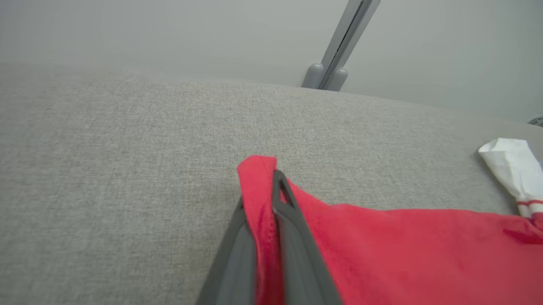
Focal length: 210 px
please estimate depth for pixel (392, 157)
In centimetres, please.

20.4

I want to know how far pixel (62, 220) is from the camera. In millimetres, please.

103

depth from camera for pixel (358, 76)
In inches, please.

23.0

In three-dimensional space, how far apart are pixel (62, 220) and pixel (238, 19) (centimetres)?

46.7

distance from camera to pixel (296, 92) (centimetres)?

24.3

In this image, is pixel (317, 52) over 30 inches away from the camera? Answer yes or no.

no

